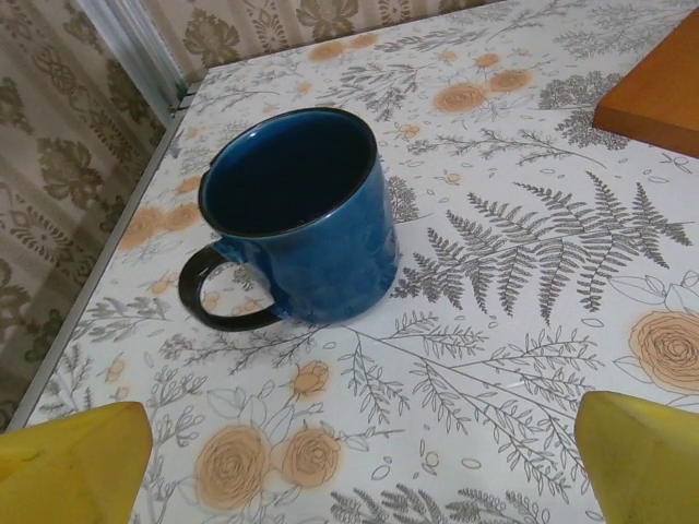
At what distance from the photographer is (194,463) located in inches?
8.41

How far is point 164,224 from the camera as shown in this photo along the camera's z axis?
1.116ft

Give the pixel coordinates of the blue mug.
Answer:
[295,218]

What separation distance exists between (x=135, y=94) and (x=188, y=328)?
0.364 metres

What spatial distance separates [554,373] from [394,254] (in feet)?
0.324

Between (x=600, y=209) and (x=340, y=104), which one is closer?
(x=600, y=209)

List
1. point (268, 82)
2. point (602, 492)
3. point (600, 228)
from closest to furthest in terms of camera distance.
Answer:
point (602, 492) < point (600, 228) < point (268, 82)

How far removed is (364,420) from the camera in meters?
0.205

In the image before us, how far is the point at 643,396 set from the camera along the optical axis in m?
0.181

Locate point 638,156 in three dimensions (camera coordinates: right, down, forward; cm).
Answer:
(17.6, -6.6, 26.0)

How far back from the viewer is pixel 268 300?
0.265m

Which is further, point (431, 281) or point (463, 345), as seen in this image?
point (431, 281)

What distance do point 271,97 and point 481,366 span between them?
0.336m

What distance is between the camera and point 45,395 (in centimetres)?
26.4

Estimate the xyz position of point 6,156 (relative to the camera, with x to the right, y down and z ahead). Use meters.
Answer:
(-0.282, -0.086, 0.342)

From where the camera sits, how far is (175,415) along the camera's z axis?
233 mm

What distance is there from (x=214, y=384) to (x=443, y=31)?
0.384 m

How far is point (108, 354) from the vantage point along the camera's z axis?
0.272 m
